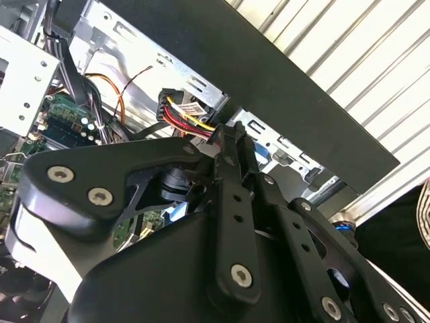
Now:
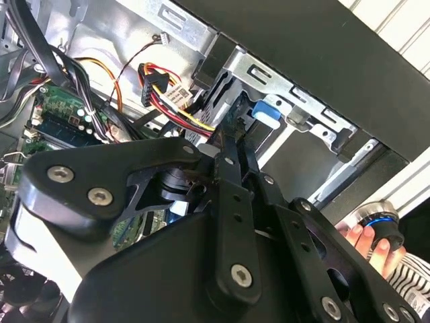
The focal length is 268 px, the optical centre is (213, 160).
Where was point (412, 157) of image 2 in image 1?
[363, 191]
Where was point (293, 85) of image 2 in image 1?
[280, 135]
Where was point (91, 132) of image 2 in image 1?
[92, 138]
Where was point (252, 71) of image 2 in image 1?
[251, 124]
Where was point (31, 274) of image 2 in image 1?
[21, 266]
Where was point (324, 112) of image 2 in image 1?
[301, 155]
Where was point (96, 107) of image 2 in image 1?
[105, 121]
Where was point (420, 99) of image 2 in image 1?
[369, 152]
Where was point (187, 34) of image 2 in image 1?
[206, 95]
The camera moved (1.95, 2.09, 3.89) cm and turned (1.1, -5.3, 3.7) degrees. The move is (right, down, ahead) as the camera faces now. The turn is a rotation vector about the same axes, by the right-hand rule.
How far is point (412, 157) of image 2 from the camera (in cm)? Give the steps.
Match in image 1: (363, 191)
Lens distortion: small
Corrected for the turn = (363, 191) rotated by (-1.1, 5.3, -3.7) degrees = (400, 187)
Parallax in y = 187 − 157 = 30 px
Pixels from centre = 187 − 160 = 27 px
Depth = (focal length × move down − pixels from centre × move ahead) / parallax = (268 × 2.09 − 27 × 3.89) / 30 = (560.12 − 105.03) / 30 = 455.09 / 30 = 15.2 cm
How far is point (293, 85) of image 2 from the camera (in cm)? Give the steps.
Match in image 1: (280, 135)
Lens distortion: small
Corrected for the turn = (280, 135) rotated by (-1.1, 5.3, -3.7) degrees = (305, 134)
Parallax in y = 134 − 85 = 49 px
Pixels from centre = 134 − 160 = -26 px
Depth = (focal length × move down − pixels from centre × move ahead) / parallax = (268 × 2.09 − (-26) × 3.89) / 49 = (560.12 − (-101.14)) / 49 = 661.26 / 49 = 13.5 cm
